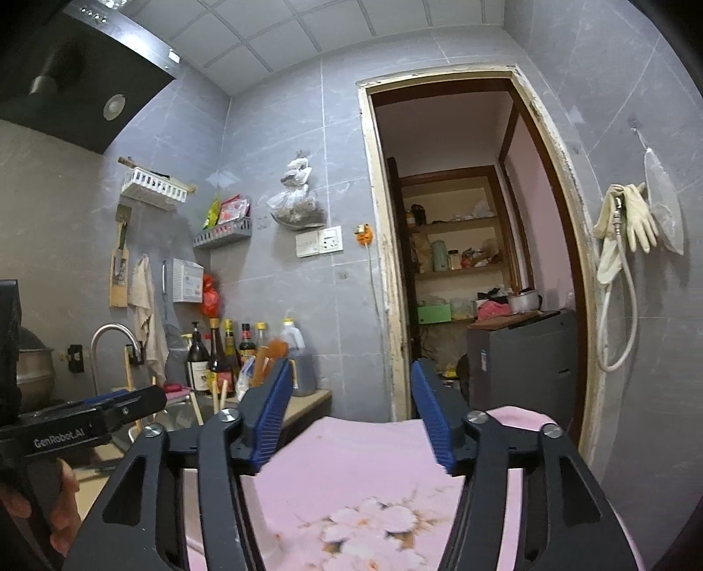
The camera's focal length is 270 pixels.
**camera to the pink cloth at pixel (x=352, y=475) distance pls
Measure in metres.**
0.336

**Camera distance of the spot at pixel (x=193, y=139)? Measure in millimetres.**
966

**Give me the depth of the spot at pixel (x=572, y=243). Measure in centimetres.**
71.5

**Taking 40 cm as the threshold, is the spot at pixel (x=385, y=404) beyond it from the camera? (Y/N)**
Y

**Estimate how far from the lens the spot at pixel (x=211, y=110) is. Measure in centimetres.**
106.0

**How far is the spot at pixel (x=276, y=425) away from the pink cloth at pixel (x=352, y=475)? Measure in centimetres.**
32.8

